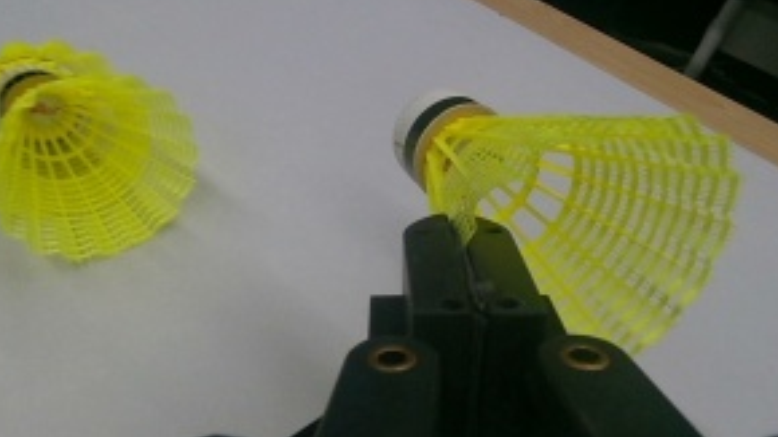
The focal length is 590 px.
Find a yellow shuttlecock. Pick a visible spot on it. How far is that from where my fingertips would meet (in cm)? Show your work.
Where the fingertips would meet: pixel (447, 259), depth ≈ 11.2 cm
Yellow shuttlecock: pixel (68, 148), depth ≈ 21.9 cm
Ahead = object depth - fingertip depth = 21.9 - 11.2 = 10.7 cm
Right of the fingertips ≈ -13.4 cm
Down from the fingertips ≈ -3.5 cm
Total distance = sqrt(ahead^2 + right^2 + down^2) = sqrt(10.7^2 + (-13.4)^2 + (-3.5)^2) = 17.5 cm
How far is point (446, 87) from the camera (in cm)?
32.2
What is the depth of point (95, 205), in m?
0.212
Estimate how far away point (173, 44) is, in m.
0.299
